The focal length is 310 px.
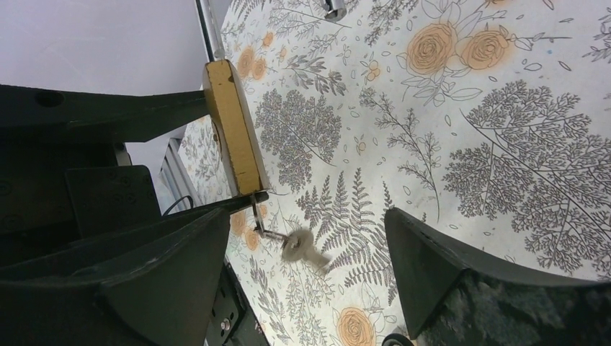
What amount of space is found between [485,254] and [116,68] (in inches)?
23.67

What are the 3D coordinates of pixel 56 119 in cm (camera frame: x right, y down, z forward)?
(-10.8, -2.4, 13.2)

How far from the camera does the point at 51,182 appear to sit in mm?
146

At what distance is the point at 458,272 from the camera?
77 mm

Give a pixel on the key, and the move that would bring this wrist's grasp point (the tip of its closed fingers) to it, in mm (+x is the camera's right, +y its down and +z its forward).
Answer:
(299, 247), offset (-9, 56, 176)

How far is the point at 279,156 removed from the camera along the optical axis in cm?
36.3

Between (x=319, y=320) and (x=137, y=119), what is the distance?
9.41 inches

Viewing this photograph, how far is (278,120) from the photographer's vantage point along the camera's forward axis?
37.0 cm

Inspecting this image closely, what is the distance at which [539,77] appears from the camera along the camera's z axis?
0.184m

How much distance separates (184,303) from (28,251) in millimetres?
100

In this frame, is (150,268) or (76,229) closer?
(150,268)

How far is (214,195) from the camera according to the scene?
0.473 m

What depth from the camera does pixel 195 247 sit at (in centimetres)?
10.7

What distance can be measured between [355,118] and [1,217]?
0.242m

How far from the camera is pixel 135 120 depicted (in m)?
0.151

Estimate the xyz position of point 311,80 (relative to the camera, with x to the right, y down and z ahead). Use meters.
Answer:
(0.003, -0.103, 0.334)

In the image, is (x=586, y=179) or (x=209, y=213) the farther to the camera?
(x=586, y=179)

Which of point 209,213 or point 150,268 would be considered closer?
point 150,268
